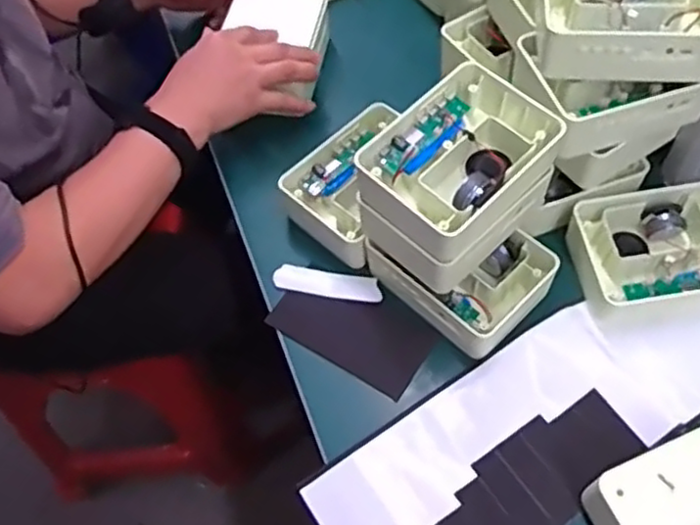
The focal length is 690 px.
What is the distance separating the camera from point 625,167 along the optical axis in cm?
62.2

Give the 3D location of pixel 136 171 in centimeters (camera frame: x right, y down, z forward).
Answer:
(-18.7, -7.9, 61.2)

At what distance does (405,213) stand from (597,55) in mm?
193

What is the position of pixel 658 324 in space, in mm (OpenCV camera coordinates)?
(277, 56, 618)

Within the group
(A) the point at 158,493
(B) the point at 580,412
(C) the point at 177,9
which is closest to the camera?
(B) the point at 580,412

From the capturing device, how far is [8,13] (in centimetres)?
69.7

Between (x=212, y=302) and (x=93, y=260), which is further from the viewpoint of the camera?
(x=212, y=302)

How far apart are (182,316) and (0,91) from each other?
1.492ft

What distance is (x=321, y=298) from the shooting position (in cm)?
62.8

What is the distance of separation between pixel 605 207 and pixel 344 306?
249 millimetres

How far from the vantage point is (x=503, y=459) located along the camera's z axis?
0.544 metres

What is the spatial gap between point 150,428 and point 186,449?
10.65 inches

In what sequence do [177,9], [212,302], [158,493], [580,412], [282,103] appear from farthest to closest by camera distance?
[158,493] > [212,302] > [177,9] > [282,103] > [580,412]

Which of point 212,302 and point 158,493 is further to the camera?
point 158,493

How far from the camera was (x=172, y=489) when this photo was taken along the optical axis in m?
1.170

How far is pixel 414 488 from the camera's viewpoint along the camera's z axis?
53.6 cm

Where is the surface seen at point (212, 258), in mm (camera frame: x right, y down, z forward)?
(-200, -6, 1018)

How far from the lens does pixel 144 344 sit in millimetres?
1028

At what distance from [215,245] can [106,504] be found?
51.3 cm

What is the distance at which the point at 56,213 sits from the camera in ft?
1.884

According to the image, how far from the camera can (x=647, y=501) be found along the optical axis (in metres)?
0.469

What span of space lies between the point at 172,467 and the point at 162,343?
0.839 feet

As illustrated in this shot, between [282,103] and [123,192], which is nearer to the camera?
[123,192]
